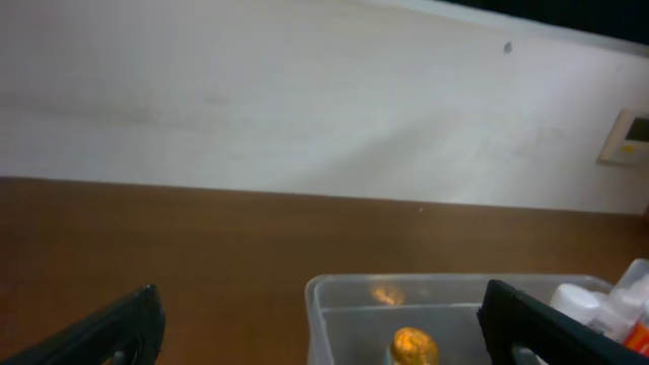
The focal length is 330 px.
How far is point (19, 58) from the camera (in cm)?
48.4
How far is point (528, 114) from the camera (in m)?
0.70
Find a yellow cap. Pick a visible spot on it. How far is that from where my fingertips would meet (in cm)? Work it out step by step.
Where the fingertips would meet: pixel (322, 299), depth ≈ 9.5 cm
Yellow cap: pixel (415, 348), depth ≈ 27.4 cm
Forward = object depth - fingertip depth = 27.4 - 9.5 = 17.9 cm
Right of the fingertips ≈ 7.6 cm
Down from the fingertips ≈ 10.5 cm
Distance = sqrt(forward^2 + right^2 + down^2) = sqrt(17.9^2 + 7.6^2 + 10.5^2) = 22.1 cm
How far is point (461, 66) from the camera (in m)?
0.62
